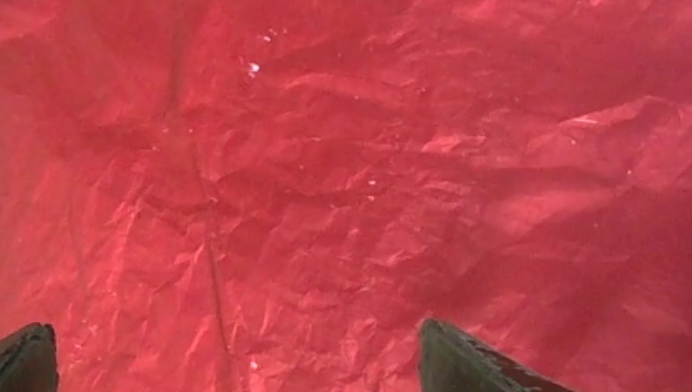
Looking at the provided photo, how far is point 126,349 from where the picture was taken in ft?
1.36

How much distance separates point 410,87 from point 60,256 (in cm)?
24.8

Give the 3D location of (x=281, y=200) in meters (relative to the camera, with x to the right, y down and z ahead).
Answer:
(-0.036, 0.003, 0.385)

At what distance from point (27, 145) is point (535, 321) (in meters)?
0.34

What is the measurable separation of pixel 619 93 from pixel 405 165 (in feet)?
0.32

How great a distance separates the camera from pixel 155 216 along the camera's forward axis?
419 mm

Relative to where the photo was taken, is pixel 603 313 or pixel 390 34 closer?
pixel 603 313

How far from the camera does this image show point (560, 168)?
330 millimetres

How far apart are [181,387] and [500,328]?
182 mm

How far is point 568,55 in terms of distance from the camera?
336 millimetres

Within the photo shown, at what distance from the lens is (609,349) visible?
0.31m

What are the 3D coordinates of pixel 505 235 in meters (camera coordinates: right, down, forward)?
(0.070, 0.018, 0.334)

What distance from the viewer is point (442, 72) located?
0.36 m

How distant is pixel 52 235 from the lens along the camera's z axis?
44.9 centimetres

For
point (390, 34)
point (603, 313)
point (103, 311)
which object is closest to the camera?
point (603, 313)

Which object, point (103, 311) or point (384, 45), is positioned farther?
point (103, 311)

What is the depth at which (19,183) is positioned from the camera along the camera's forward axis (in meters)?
0.47

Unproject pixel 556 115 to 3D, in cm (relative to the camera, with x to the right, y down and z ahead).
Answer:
(9.0, -3.4, 33.4)

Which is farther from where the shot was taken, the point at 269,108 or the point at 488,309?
the point at 269,108

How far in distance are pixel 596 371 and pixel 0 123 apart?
404 mm

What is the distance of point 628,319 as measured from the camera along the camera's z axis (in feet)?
1.01

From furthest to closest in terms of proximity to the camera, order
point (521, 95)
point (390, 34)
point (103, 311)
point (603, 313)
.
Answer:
point (103, 311) > point (390, 34) > point (521, 95) > point (603, 313)

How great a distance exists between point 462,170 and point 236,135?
130 mm
